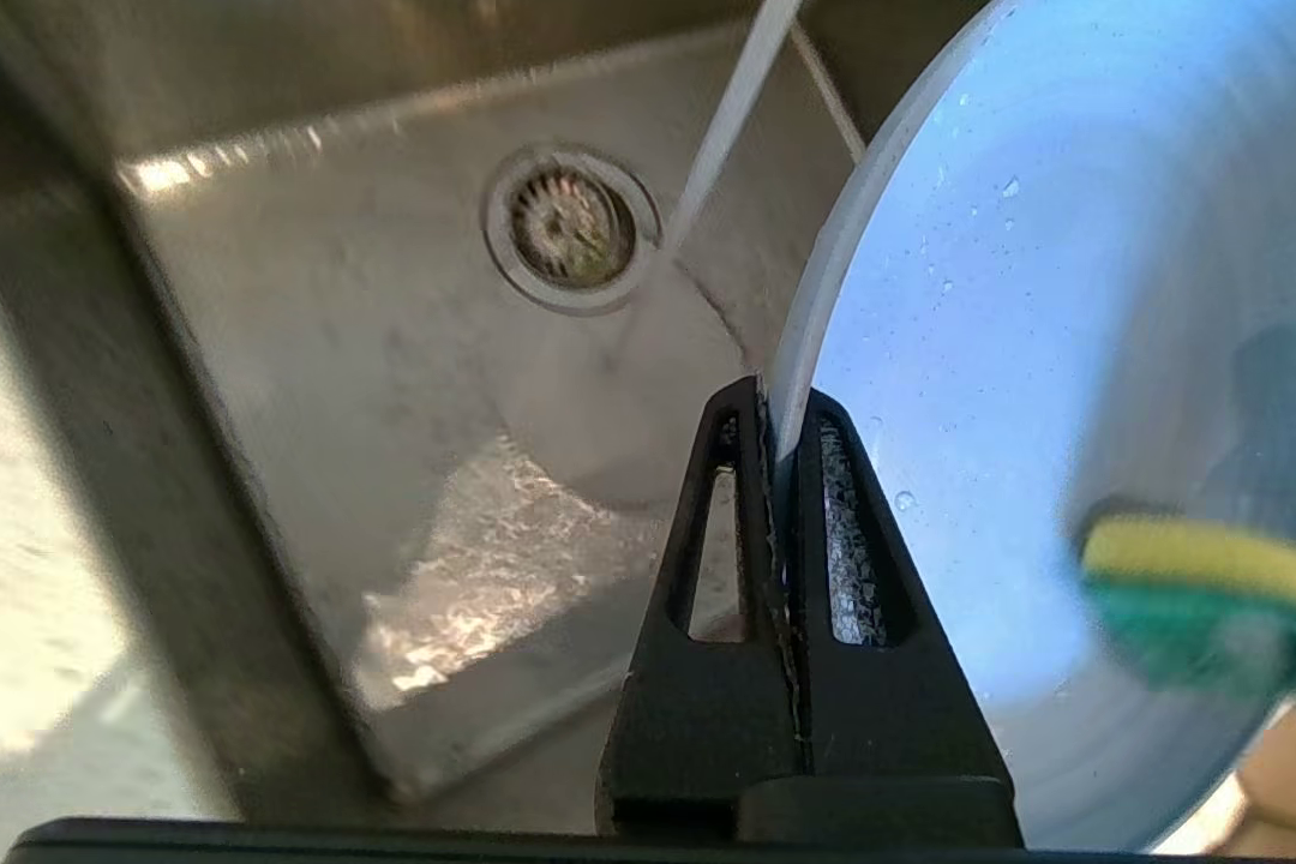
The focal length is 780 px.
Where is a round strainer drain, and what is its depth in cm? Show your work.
Pixel: (573, 226)
Endpoints: (489, 196), (644, 261)
Apparent span = √((644 - 489)² + (261 - 196)²) = 168 px
Real span ≈ 10.7 cm
Depth = focal length · real span / apparent span = 780 · 10.7 / 168 = 49.7 cm
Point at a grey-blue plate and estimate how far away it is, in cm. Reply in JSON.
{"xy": [1101, 316], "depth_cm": 17.7}
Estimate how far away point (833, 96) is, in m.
0.566
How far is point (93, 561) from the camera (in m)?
0.213
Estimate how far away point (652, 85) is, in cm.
54.5
